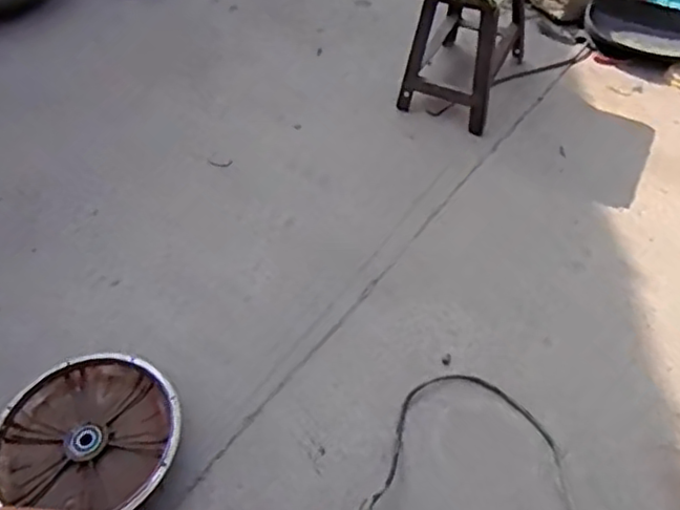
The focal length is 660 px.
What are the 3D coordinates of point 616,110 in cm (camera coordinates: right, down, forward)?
(49.4, -26.1, 118.7)

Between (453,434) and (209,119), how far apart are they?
714 millimetres

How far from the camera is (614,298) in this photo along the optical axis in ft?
3.087

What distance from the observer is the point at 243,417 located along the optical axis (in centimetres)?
83.1

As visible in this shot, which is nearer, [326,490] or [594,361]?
[326,490]

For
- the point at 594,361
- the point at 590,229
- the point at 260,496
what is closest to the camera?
the point at 260,496

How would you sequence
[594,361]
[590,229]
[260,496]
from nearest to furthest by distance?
[260,496] → [594,361] → [590,229]

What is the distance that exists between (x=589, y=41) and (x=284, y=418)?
96.8cm

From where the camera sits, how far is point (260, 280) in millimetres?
953

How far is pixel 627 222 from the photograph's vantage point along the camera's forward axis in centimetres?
103.2

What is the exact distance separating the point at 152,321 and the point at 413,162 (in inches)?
19.51

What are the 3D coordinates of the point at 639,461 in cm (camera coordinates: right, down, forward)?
(33.0, 22.3, 78.7)

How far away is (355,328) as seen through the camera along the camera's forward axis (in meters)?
0.907

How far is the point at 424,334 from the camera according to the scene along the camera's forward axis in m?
0.904

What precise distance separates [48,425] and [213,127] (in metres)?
0.596

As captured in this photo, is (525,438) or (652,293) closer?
(525,438)

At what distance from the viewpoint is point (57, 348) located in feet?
2.920

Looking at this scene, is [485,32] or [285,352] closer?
[285,352]

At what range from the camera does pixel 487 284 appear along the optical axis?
37.75 inches

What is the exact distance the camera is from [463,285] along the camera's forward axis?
3.142 ft

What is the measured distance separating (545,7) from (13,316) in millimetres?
1167

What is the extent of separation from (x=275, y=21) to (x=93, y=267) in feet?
2.352

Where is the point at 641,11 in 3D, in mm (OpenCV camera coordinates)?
(604, -490, 1304)
